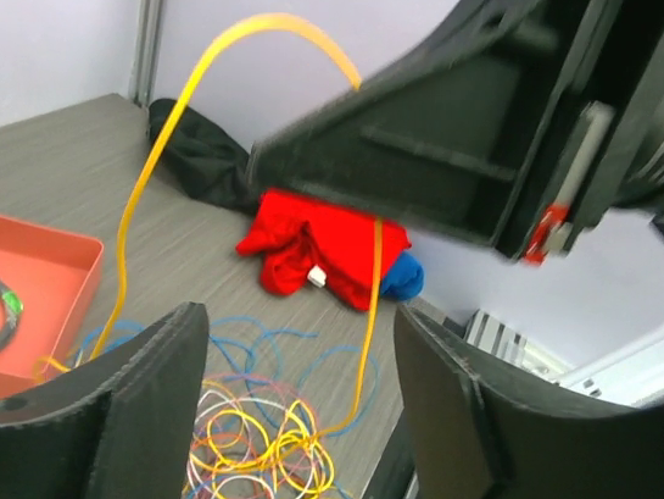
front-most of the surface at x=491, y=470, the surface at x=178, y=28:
the surface at x=491, y=470
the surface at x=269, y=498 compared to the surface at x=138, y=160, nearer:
the surface at x=269, y=498
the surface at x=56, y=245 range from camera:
53 cm
